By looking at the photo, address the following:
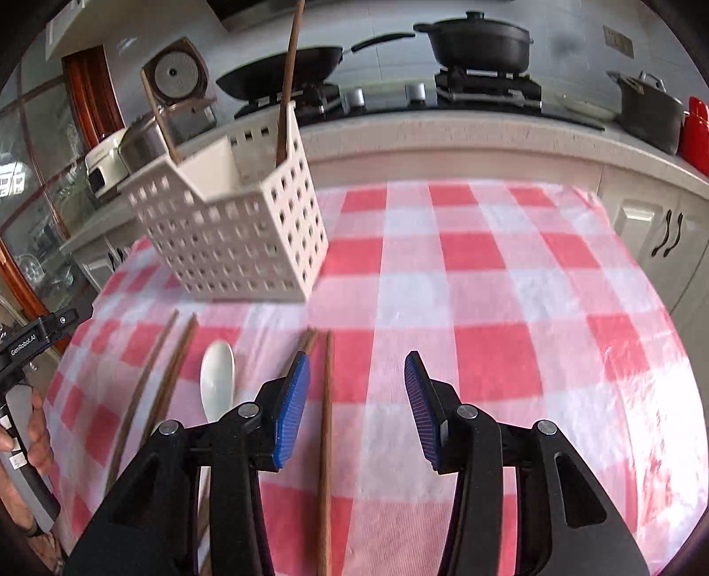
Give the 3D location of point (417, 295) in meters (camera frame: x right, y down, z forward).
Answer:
(0.047, 0.002, 0.210)

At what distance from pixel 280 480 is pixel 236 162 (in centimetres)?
25.2

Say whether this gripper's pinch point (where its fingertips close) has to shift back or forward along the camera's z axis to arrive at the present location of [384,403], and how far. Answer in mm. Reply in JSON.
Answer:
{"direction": "forward", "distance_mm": 25}

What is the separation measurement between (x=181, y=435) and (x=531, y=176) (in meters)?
0.45

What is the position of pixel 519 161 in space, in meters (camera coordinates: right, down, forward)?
(0.226, -0.183, 0.300)

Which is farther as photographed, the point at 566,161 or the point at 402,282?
the point at 566,161

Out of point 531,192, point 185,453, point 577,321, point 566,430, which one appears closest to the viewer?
point 185,453

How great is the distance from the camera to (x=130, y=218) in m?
0.43

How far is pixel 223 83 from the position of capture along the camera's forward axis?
1.381 ft

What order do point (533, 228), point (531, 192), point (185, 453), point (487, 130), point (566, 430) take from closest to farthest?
point (185, 453)
point (566, 430)
point (533, 228)
point (487, 130)
point (531, 192)

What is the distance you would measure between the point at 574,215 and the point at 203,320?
436 mm

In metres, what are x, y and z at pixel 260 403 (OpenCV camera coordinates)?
(-0.032, 0.037, 0.083)

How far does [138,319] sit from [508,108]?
0.64 meters

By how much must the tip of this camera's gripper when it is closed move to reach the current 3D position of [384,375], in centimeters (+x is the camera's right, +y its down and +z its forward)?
(1.7, 1.6, 3.8)

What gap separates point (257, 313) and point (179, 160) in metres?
0.18

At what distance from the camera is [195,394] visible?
6.98 inches

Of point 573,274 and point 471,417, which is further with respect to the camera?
point 573,274

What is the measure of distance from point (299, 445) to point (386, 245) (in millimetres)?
192

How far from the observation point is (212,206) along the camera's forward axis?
162 mm

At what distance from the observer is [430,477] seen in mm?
117

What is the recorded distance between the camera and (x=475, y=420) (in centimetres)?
7.1

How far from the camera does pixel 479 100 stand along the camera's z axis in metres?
0.40

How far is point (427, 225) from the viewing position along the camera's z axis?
0.900 ft

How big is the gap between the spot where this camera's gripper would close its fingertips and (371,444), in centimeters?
4.9

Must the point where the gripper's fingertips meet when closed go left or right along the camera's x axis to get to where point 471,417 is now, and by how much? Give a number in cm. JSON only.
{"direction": "right", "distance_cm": 3.4}

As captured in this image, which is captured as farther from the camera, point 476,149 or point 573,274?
point 476,149

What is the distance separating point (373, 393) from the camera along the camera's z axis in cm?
16.0
